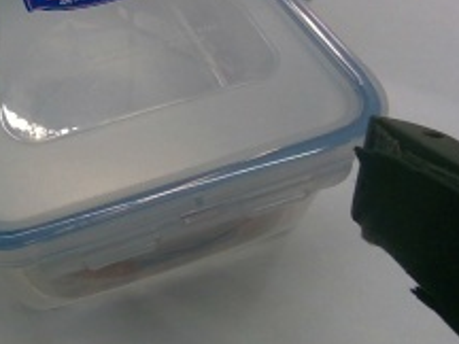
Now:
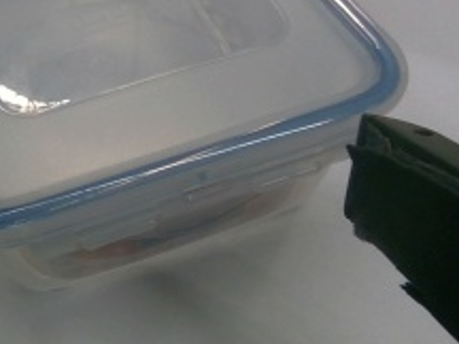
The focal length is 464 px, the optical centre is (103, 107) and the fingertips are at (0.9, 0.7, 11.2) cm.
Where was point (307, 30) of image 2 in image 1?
[295, 65]
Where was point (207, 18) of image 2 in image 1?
[203, 52]
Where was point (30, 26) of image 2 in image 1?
[38, 56]
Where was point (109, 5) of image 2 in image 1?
[112, 37]
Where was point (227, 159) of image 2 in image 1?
[222, 186]
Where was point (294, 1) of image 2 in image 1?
[283, 37]
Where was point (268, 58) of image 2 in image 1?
[260, 91]
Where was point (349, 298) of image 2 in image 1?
[335, 317]
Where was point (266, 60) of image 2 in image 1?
[258, 93]
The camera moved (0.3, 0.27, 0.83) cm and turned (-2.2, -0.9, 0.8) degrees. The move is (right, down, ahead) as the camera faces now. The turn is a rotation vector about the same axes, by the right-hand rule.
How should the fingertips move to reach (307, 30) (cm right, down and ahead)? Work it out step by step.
Same point in image 1: (295, 65)
Lens distortion: small
With the camera's turn undone = (295, 65) rotated by (2.2, 0.9, -0.8) degrees = (304, 44)
Shift in y = 44 − 30 = 14 px
Pixels from centre = 44 − 107 = -63 px
Depth = (focal length × move down − pixels from centre × move ahead) / shift = (464 × 0.27 − (-63) × 0.83) / 14 = (125.28 − (-52.29)) / 14 = 177.57 / 14 = 12.7 cm
Right of the camera = (x − centre x) × depth / focal length = (307 − 103) × 12.7 / 464 = 5.6 cm
Down from the camera = (y − centre y) × depth / focal length = (30 − 107) × 12.7 / 464 = -2.1 cm
Offset = (right, down, depth) − fingertips = (5.6, -2.1, 12.7) − (0.9, 0.7, 11.2) = (4.7, -2.8, 1.5) cm
Is that point where the fingertips would close? no
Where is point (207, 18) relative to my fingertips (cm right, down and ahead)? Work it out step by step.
Same point in image 1: (203, 52)
Lens distortion: small
With the camera's turn undone = (203, 52) rotated by (2.2, 0.9, -0.8) degrees = (210, 32)
Shift in y = 32 − 18 = 14 px
Pixels from centre = 32 − 107 = -75 px
Depth = (focal length × move down − pixels from centre × move ahead) / shift = (464 × 0.27 − (-75) × 0.83) / 14 = (125.28 − (-62.25)) / 14 = 187.53 / 14 = 13.4 cm
Right of the camera = (x − centre x) × depth / focal length = (207 − 103) × 13.4 / 464 = 3.0 cm
Down from the camera = (y − centre y) × depth / focal length = (18 − 107) × 13.4 / 464 = -2.6 cm
Offset = (right, down, depth) − fingertips = (3.0, -2.6, 13.4) − (0.9, 0.7, 11.2) = (2.1, -3.3, 2.2) cm
Is that point where the fingertips would close? no
